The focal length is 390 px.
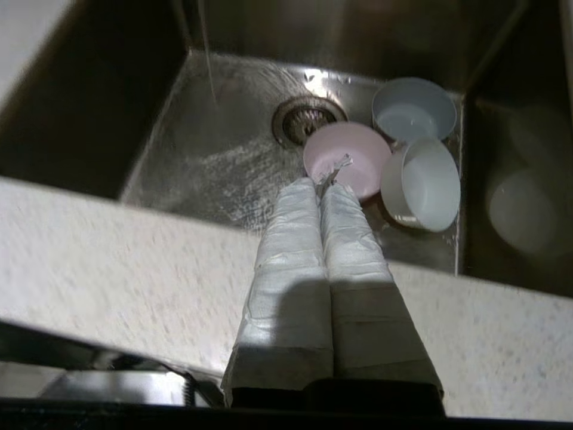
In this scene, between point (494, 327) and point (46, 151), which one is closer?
point (494, 327)

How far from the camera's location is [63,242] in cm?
27.0

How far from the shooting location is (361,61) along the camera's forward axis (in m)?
0.594

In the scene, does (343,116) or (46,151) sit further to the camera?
(343,116)

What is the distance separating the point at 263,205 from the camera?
1.777 feet

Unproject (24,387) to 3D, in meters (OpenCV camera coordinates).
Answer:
(-0.660, 0.435, 0.942)

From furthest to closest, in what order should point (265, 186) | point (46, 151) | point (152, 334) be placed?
point (265, 186), point (46, 151), point (152, 334)

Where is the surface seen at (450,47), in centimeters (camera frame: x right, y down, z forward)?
(22.7, -23.2, 53.5)

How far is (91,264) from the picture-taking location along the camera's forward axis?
0.264 metres

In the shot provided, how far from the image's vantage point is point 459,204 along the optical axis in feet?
1.728

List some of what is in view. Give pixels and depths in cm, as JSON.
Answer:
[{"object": "pink bowl", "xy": [351, 151], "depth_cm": 54.6}, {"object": "grey-blue bowl", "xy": [413, 108], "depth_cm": 57.9}, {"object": "white bowl", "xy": [423, 184], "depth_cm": 49.1}]

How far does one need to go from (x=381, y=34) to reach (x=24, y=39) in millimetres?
436

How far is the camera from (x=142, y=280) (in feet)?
0.852

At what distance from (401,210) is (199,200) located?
0.275m

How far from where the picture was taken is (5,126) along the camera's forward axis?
33.7cm

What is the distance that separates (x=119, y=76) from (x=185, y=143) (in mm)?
134

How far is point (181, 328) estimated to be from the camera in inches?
9.74

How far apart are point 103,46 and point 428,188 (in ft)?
1.410
